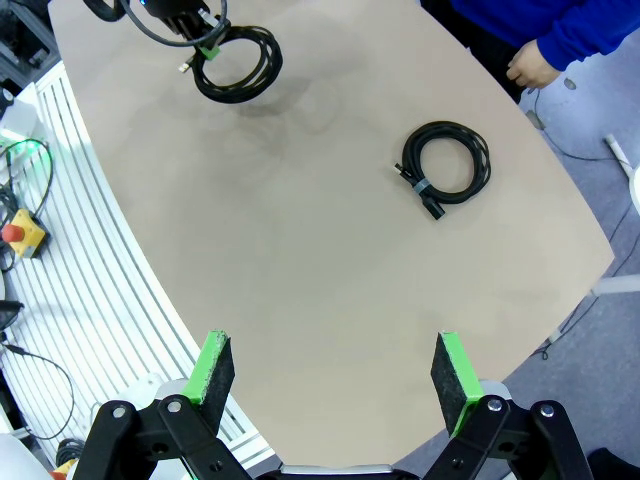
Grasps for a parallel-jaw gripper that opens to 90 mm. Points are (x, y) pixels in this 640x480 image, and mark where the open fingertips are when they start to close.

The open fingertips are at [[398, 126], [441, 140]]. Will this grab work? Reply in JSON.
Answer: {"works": false, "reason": "slips"}

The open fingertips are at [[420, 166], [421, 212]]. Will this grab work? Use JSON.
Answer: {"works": false, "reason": "finger_hits_object"}

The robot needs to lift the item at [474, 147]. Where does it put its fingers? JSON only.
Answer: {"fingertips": [[407, 130], [431, 150]]}

